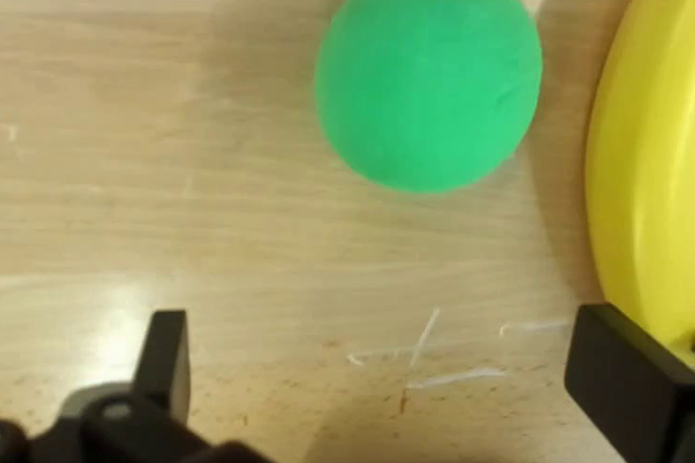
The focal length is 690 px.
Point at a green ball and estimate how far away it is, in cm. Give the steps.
Position in the image: (430, 56)
Edge pixels: (316, 82), (539, 82)
Size in pixels = 539 - 316 = 223 px
Actual size ≈ 5.6 cm
Distance from the camera = focal length * actual size / size in pixels = 690 * 5.6 / 223 = 17.3 cm
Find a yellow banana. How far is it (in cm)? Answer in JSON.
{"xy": [681, 35], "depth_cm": 18.8}
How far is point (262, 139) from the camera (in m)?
0.228
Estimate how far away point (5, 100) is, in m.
0.215
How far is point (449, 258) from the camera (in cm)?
25.8
